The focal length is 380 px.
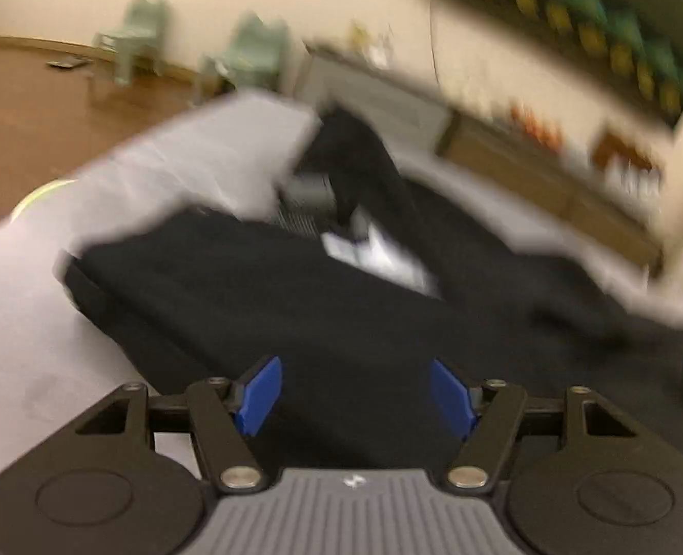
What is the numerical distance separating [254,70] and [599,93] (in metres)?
1.61

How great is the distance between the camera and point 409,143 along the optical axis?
1480 mm

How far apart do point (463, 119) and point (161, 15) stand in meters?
1.73

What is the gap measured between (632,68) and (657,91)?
17.5 cm

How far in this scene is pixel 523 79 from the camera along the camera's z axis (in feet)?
4.84

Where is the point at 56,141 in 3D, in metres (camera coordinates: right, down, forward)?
(-1.162, -0.549, 1.170)

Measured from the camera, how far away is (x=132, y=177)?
1.200 ft

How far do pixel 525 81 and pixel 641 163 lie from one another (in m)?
0.75

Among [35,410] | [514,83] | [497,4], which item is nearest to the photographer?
[35,410]

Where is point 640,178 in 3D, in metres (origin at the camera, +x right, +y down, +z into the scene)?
(1.337, -0.447, 1.300)

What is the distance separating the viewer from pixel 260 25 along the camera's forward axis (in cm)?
152.9

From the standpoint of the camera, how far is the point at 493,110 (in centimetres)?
145.4

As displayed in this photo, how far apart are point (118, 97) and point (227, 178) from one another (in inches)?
67.34

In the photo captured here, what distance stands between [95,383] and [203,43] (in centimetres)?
212.3

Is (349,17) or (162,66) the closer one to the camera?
(349,17)

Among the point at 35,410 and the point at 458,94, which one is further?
the point at 458,94

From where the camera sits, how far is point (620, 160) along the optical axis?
1492 millimetres

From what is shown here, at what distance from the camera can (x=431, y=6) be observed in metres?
1.39

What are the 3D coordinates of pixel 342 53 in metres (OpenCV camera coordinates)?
(-0.004, -0.917, 1.385)

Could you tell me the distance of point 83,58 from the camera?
175.1 cm

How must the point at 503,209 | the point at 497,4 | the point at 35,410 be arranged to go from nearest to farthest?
the point at 35,410 < the point at 503,209 < the point at 497,4

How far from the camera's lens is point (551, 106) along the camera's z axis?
4.938 ft

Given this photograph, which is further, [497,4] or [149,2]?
[149,2]
